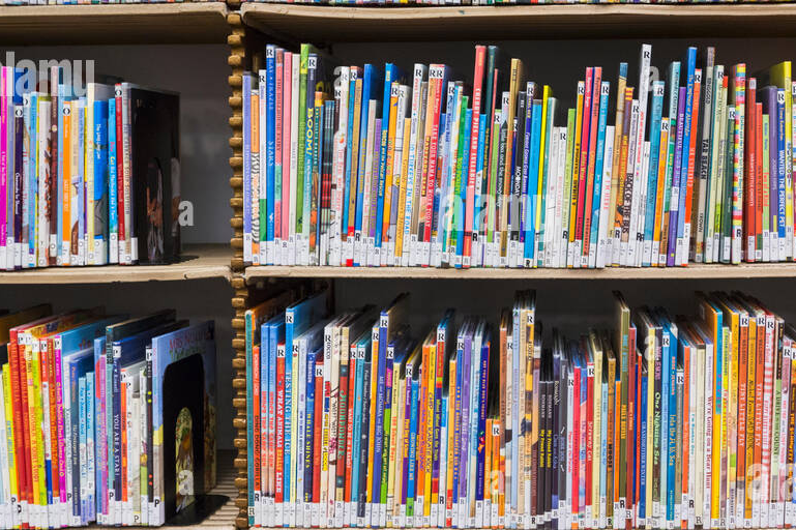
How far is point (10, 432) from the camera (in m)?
1.503
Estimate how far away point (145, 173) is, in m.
1.563
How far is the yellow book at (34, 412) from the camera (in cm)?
149.3
